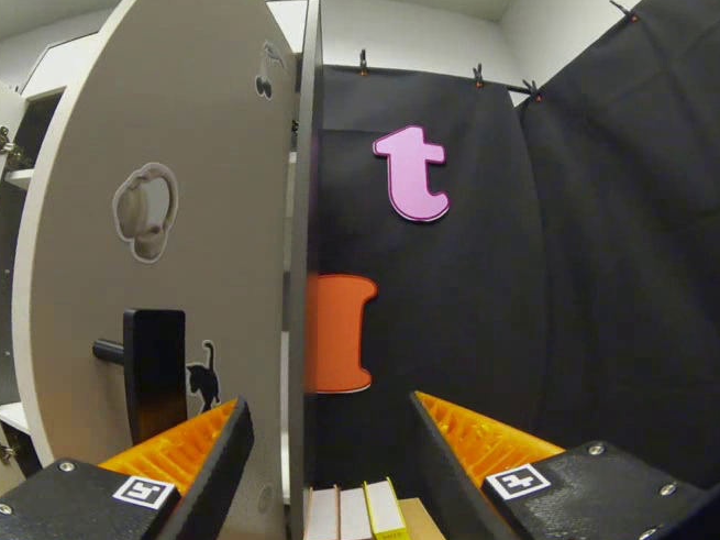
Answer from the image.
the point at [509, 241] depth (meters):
0.810
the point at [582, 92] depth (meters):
0.671
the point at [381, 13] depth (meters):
1.424
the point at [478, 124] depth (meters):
0.880
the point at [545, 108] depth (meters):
0.836
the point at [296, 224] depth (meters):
0.333
